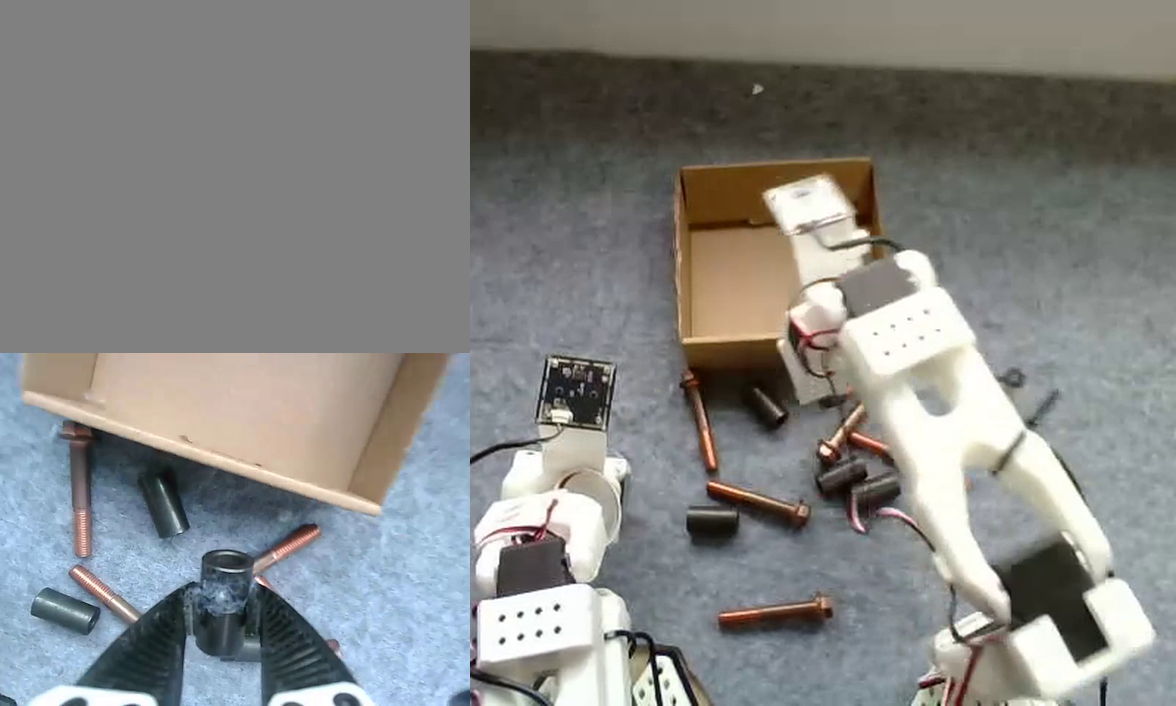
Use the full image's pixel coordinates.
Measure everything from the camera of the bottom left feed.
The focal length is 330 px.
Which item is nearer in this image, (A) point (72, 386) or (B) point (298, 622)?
(B) point (298, 622)

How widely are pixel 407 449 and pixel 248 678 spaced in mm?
166

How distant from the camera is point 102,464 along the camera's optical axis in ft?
0.60

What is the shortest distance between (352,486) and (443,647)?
12.3cm

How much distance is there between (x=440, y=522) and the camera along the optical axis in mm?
190

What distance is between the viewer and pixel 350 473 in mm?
181

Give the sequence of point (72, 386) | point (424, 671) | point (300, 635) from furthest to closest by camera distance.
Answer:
point (424, 671) → point (72, 386) → point (300, 635)

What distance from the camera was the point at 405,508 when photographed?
18.9 centimetres

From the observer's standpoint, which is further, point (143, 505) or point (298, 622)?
point (143, 505)

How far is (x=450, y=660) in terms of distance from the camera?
21.2cm

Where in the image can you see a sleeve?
(226, 569)

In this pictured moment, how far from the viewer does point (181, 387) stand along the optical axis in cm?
17.2

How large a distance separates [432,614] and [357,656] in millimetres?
52

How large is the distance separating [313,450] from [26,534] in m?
0.17

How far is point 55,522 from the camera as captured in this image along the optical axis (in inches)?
7.61

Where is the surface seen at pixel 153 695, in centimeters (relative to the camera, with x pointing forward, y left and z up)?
(7.7, 2.1, -3.8)

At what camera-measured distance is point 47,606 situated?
0.629 ft

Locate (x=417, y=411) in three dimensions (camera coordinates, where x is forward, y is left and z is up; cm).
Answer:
(13.4, -7.0, 4.8)
